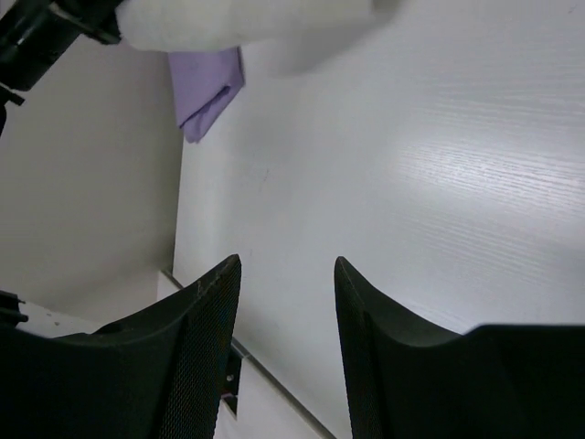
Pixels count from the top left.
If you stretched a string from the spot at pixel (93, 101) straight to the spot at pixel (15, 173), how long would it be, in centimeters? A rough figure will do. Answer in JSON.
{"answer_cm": 19}

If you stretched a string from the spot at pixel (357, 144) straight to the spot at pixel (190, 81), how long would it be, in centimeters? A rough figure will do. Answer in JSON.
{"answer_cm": 42}

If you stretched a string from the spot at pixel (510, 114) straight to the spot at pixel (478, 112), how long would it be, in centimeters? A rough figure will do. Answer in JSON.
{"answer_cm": 3}

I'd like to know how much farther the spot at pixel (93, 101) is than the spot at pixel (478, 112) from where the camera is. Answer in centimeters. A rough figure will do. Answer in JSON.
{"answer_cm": 39}

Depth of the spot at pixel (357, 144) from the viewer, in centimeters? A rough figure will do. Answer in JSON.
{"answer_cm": 42}

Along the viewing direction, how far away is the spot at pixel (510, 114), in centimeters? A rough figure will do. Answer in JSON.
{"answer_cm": 29}

